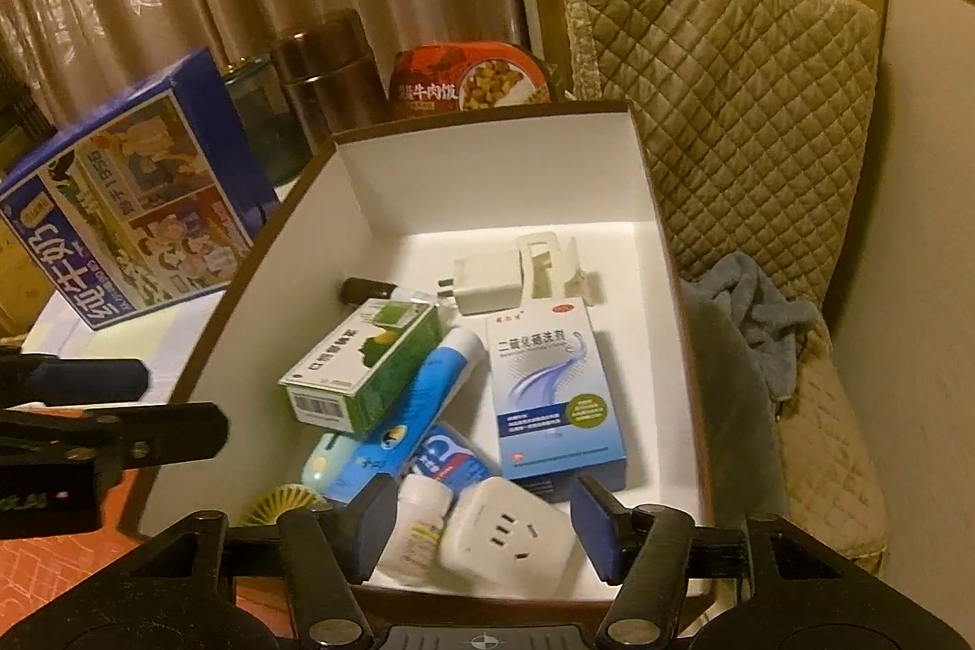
nearer to lens (the blue tube / the pill bottle) ... The pill bottle.
the socket adapter distance from lens ... 22.7 centimetres.
the green carton seen at (363,373) distance from viewpoint ... 28.7 centimetres.
the socket adapter_width ... 6.0 centimetres.
